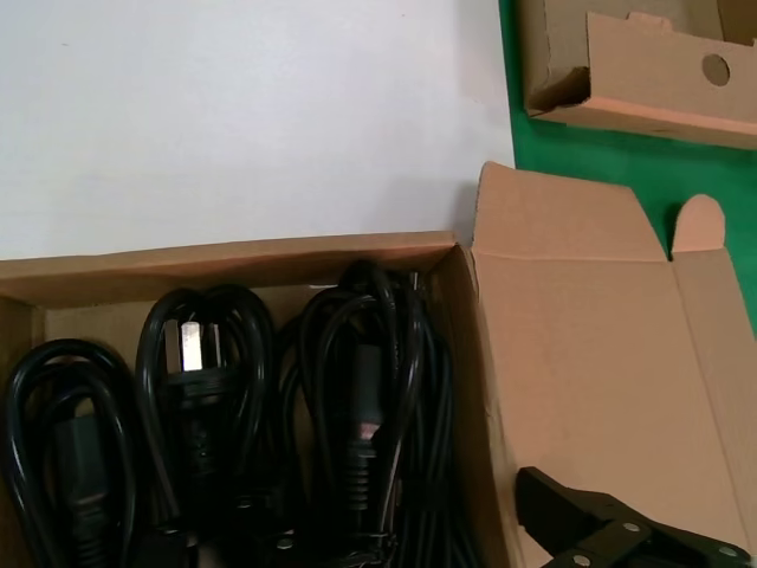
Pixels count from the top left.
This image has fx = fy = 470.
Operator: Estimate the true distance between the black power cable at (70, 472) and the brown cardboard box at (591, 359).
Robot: 22.8 centimeters
